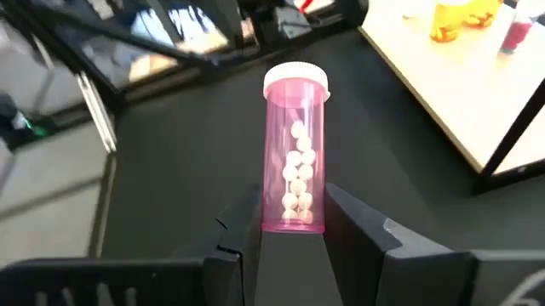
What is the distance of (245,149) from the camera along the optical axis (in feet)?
1.483

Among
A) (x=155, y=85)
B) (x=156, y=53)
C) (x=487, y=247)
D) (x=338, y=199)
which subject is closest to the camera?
(x=338, y=199)

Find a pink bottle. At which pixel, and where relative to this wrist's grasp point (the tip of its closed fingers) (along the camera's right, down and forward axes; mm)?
[295,152], offset (-2, -18, -12)

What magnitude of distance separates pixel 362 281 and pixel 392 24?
503 millimetres

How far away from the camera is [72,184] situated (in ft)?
1.702

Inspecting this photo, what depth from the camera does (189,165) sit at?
1.526ft

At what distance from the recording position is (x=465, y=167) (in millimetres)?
340

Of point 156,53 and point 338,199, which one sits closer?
point 338,199

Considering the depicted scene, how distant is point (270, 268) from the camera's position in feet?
1.096

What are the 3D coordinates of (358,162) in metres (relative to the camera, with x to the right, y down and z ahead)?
(0.122, 0.016, 0.384)

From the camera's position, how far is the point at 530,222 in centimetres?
29.0

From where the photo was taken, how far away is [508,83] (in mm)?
342

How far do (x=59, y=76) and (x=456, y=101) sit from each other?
86.6 cm

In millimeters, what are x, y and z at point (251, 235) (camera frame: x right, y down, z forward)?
(-5, 23, 76)

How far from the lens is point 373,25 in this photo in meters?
0.480

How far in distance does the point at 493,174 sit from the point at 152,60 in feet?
2.358

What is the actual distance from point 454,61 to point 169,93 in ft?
1.728

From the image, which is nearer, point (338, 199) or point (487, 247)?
point (338, 199)
